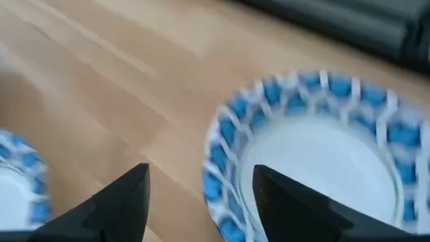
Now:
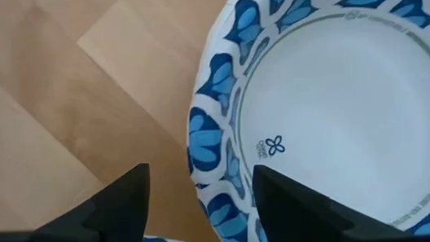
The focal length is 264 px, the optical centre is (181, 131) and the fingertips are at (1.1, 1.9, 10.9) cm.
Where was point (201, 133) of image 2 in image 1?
[208, 180]
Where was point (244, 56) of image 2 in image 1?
[231, 144]
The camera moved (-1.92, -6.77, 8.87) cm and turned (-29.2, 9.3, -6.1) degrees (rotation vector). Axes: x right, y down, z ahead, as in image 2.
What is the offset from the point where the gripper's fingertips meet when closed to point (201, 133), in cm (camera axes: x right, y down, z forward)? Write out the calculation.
Same point in image 1: (208, 180)
Lens distortion: small
Without the rotation = (208, 180) rotated by (29.2, -9.3, 6.1) degrees = (166, 42)
Parallax in y = 42 - 133 = -91 px
Pixels from centre = 42 - 131 = -89 px
Depth = (focal length · move down - pixels from centre · move ahead) / parallax = (264 · (-6.77) - (-89) · 8.87) / (-91) = (-1787.28 - (-789.43)) / (-91) = -997.85 / (-91) = 11.0 cm
Right of the camera = (x - centre x) · depth / focal length = (201 - 181) · 11.0 / 264 = 0.8 cm
Down from the camera = (y - centre y) · depth / focal length = (133 - 131) · 11.0 / 264 = 0.1 cm
Offset = (right, down, depth) - fingertips = (0.8, 0.1, 11.0) - (1.1, 1.9, 10.9) = (-0.3, -1.8, 0.1) cm
Between the fingers? maybe
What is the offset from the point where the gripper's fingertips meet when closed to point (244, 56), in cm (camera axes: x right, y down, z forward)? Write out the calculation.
Same point in image 1: (231, 144)
Lens distortion: small
Without the rotation = (231, 144) rotated by (29.2, -9.3, 6.1) degrees = (196, 5)
Parallax in y = 5 - 56 = -51 px
Pixels from centre = 5 - 131 = -126 px
Depth = (focal length · move down - pixels from centre · move ahead) / parallax = (264 · (-6.77) - (-126) · 8.87) / (-51) = (-1787.28 - (-1117.62)) / (-51) = -669.66 / (-51) = 13.1 cm
Right of the camera = (x - centre x) · depth / focal length = (244 - 181) · 13.1 / 264 = 3.1 cm
Down from the camera = (y - centre y) · depth / focal length = (56 - 131) · 13.1 / 264 = -3.7 cm
Offset = (right, down, depth) - fingertips = (3.1, -3.7, 13.1) - (1.1, 1.9, 10.9) = (2.0, -5.6, 2.2) cm
Between the fingers? no
